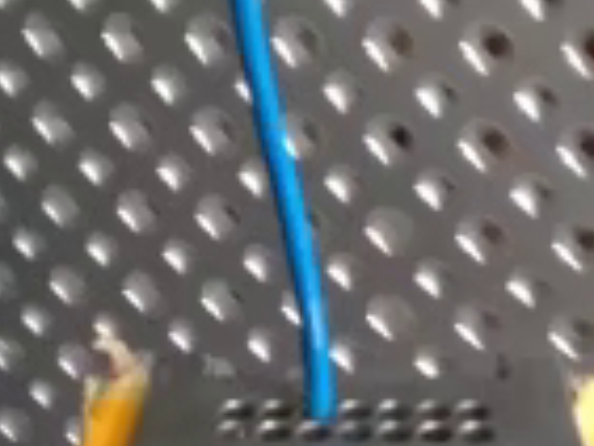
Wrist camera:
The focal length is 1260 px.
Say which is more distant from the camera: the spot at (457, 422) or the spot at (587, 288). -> spot at (587, 288)
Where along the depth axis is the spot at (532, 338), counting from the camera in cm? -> 26.4
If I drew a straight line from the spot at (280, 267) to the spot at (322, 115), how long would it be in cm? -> 3.7
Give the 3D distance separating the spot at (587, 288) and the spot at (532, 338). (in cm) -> 1.7
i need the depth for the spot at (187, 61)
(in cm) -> 27.3
